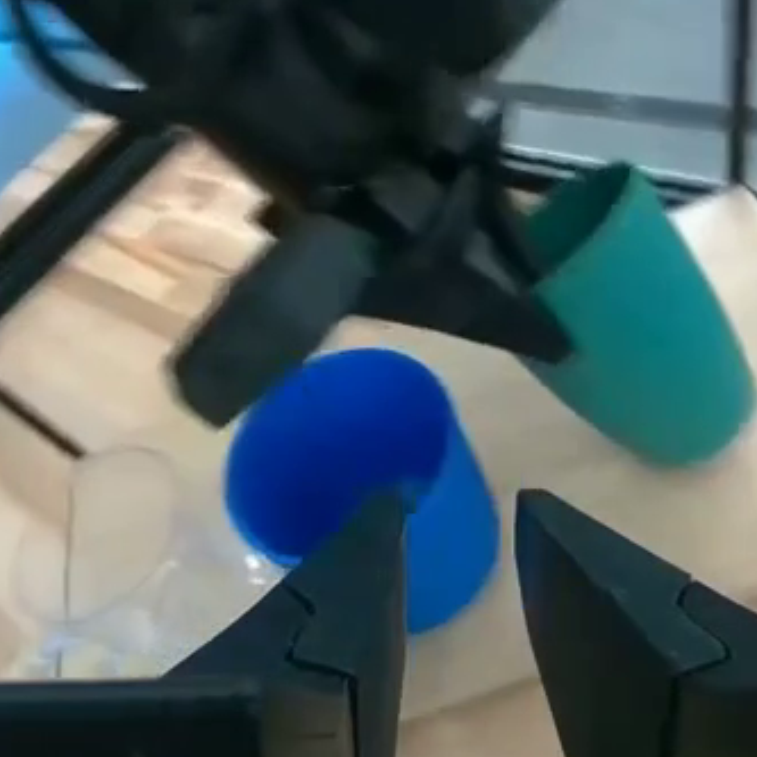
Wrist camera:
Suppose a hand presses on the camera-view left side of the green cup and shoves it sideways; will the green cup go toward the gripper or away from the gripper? away from the gripper
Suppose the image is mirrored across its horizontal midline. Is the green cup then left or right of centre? right
